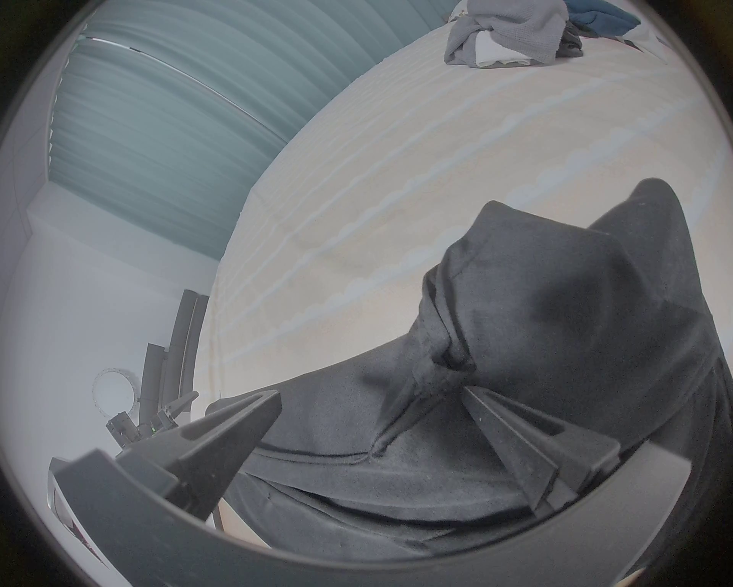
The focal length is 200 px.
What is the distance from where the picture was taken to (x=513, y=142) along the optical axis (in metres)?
0.113

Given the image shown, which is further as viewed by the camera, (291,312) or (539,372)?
(291,312)

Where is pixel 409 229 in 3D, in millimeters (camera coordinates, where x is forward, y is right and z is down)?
(155, 36, -52)

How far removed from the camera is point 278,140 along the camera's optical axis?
109.4cm

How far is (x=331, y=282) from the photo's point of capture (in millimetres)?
195

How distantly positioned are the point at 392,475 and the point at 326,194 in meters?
0.327

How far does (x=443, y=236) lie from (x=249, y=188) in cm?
182.3

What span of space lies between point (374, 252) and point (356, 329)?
0.069m

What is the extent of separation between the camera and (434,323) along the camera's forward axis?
0.109 meters

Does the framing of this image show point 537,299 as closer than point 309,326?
Yes

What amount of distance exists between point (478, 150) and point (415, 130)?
106mm

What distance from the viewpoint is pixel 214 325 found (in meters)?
0.515

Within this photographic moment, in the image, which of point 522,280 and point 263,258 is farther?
point 263,258

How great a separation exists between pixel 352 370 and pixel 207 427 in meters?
0.103

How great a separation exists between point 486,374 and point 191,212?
2.377 m

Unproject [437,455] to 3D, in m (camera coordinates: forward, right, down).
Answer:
(0.080, 0.037, 0.083)

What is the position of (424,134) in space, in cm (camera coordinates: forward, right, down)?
(18.4, 6.7, -18.2)

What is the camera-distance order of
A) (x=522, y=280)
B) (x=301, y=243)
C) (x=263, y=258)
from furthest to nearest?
(x=263, y=258), (x=301, y=243), (x=522, y=280)

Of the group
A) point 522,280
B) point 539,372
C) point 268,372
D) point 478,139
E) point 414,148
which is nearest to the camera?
point 539,372

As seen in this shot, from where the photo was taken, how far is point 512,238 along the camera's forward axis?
0.324ft

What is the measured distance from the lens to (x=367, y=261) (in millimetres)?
173

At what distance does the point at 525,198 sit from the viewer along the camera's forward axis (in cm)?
10.1

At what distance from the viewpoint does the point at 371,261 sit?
6.72 inches
